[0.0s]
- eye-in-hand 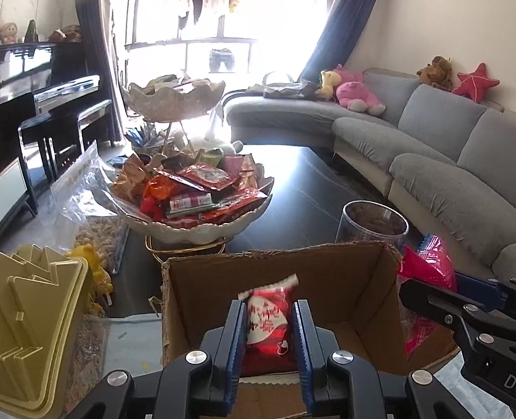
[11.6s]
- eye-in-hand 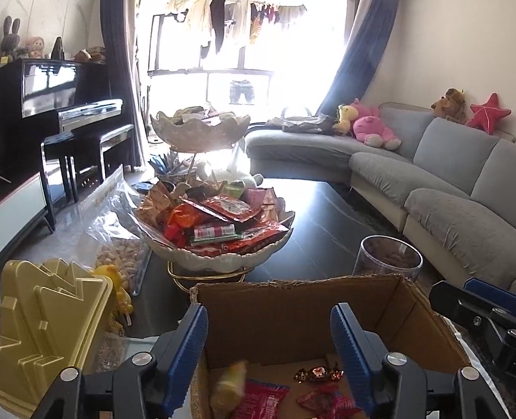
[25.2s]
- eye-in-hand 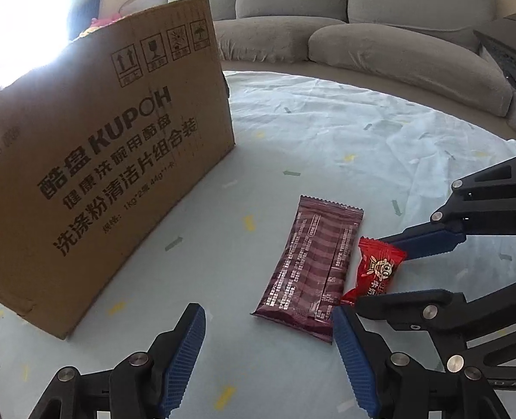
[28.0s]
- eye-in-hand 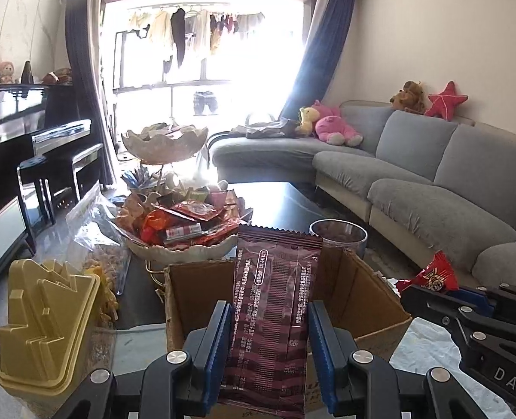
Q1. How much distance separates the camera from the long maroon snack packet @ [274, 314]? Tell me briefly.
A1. 108 millimetres, roughly.

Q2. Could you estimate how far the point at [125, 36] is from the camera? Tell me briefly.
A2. The point at [125, 36] sits about 3025 millimetres away.

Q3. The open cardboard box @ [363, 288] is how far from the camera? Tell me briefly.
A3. It's roughly 304 millimetres from the lens.

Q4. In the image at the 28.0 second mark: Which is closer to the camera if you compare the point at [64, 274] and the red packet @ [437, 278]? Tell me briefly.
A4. The red packet @ [437, 278] sits closer.

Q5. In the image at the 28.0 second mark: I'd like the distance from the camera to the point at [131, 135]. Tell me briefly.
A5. I'd say 475 millimetres.

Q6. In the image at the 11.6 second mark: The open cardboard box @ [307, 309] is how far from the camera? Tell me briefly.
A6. Somewhere near 258 millimetres.

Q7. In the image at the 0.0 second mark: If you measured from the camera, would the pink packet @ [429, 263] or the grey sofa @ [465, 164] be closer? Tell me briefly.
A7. The pink packet is closest.

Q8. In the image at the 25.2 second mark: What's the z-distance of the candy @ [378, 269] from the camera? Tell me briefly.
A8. It's 127 millimetres away.

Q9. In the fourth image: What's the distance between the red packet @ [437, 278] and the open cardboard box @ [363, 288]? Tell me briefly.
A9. Around 185 millimetres, point to point.

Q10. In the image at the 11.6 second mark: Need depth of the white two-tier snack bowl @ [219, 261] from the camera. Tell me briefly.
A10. Looks like 357 millimetres.

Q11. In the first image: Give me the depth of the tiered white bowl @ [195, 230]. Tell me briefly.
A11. It's roughly 336 millimetres from the lens.

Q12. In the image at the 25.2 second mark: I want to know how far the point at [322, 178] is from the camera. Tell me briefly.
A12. It's 210 millimetres away.

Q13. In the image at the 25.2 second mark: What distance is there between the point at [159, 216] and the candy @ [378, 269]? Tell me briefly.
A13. Somewhere around 159 millimetres.

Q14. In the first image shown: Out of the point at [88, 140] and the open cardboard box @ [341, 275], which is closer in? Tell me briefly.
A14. The open cardboard box @ [341, 275] is in front.

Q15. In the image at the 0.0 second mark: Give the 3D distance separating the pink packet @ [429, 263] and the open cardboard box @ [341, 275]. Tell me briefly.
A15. It's about 149 millimetres.

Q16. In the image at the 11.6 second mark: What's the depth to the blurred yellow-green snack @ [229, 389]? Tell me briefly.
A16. Maybe 217 millimetres.

